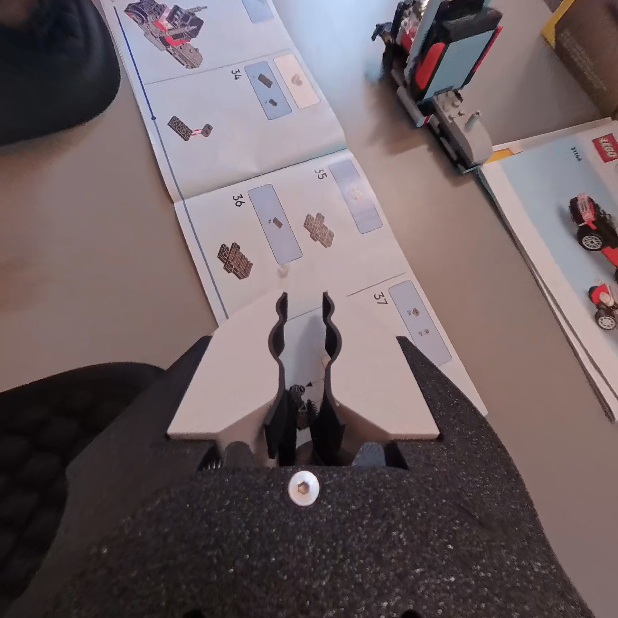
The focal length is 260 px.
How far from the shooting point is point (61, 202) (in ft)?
0.541

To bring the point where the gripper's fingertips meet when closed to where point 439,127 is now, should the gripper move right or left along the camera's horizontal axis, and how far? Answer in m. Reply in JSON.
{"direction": "right", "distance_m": 0.096}

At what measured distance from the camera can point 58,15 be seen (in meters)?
0.170

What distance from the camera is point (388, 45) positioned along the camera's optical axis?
0.187 metres

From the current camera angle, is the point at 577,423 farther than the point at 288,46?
No

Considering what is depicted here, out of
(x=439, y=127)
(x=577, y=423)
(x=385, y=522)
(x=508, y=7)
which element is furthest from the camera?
(x=508, y=7)

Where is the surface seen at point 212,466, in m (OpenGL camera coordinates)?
(-0.023, -0.038, -0.062)

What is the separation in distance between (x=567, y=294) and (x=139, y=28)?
1.194 feet

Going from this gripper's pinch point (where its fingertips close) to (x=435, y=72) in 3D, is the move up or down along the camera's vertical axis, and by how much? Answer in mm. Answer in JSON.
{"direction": "up", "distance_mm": 142}

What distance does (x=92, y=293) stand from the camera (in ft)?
0.504

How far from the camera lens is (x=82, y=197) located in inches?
6.56

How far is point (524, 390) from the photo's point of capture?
0.513 feet

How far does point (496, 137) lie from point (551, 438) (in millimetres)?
211

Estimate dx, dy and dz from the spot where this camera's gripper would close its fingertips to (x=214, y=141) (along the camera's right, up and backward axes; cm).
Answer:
(-6.4, 10.9, -3.7)

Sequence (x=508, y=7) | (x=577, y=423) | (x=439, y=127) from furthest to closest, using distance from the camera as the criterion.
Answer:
1. (x=508, y=7)
2. (x=439, y=127)
3. (x=577, y=423)

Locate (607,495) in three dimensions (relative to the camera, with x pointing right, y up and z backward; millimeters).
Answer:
(168, -105, -146)

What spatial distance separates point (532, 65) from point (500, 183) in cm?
13.0

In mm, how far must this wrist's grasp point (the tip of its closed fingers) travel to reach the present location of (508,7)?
326

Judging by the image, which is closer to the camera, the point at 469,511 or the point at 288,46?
the point at 469,511

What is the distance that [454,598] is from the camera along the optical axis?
0.126ft

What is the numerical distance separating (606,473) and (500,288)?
119 mm

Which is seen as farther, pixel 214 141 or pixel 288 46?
pixel 288 46

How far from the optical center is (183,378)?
0.077m

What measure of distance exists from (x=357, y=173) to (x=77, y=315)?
0.648ft

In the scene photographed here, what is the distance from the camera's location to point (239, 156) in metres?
0.180

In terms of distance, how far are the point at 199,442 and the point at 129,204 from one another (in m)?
0.170

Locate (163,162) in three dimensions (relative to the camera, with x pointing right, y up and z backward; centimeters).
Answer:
(-9.8, 9.8, -17.5)
